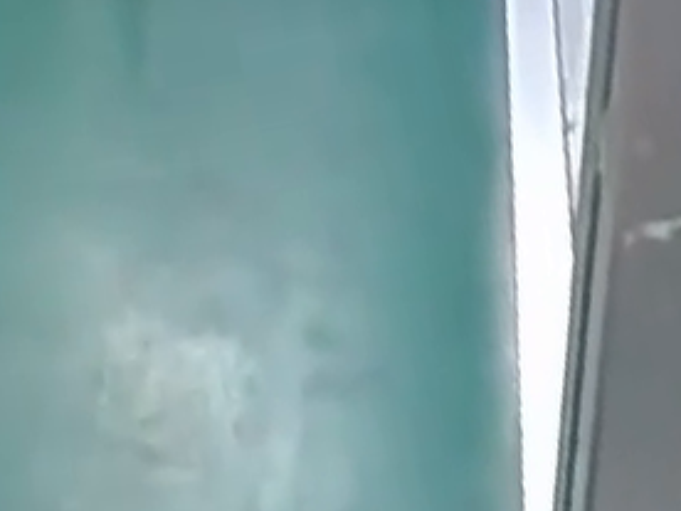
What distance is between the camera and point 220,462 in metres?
0.431

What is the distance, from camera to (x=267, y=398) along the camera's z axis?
455 millimetres

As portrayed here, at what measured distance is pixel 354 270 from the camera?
19.48 inches

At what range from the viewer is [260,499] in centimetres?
42.3

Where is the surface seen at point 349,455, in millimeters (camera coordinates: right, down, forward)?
(2, 47, 430)

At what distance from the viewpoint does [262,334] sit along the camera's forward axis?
1.523 feet

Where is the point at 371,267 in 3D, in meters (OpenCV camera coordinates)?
(0.008, 0.003, 0.494)

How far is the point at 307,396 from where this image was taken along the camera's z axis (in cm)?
45.3

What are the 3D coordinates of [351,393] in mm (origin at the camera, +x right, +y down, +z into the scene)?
(3, 34, 451)

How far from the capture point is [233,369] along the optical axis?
1.514 ft

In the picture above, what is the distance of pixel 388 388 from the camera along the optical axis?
449 mm

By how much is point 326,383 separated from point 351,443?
22 mm

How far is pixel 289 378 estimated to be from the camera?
455 mm
